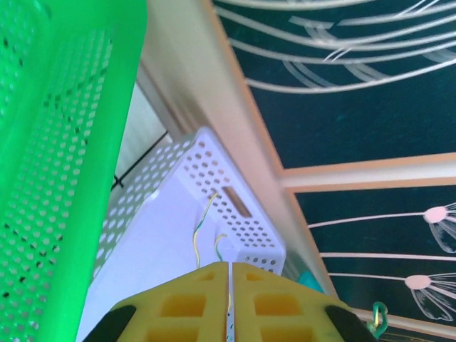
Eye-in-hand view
The green basket at (57, 142) is positioned to the gripper's left.
For the fingertips to be even with the green basket at (57, 142), the arm must advance 13 cm.
